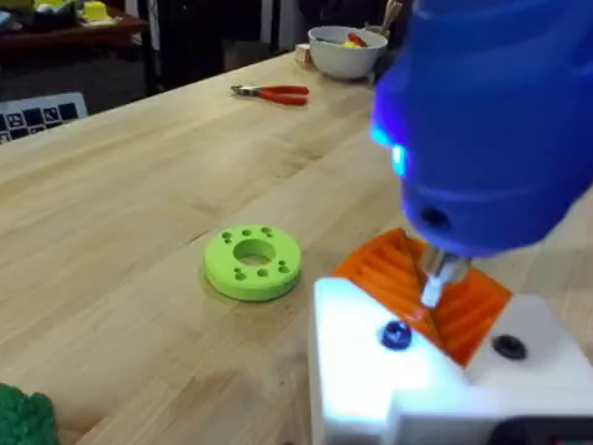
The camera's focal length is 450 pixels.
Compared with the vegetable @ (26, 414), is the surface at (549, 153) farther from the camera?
No.
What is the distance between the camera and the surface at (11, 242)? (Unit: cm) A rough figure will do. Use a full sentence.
The surface at (11, 242) is at a depth of 42 centimeters.
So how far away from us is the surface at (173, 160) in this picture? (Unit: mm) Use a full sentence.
The surface at (173, 160) sits 570 millimeters from the camera.
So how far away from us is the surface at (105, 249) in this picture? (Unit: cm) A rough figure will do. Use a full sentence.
The surface at (105, 249) is at a depth of 42 centimeters.
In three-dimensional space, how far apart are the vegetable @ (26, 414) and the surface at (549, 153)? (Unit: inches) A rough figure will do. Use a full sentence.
Between the vegetable @ (26, 414) and the surface at (549, 153), the distance is 12 inches.
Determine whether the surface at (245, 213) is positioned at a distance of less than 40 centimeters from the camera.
No.
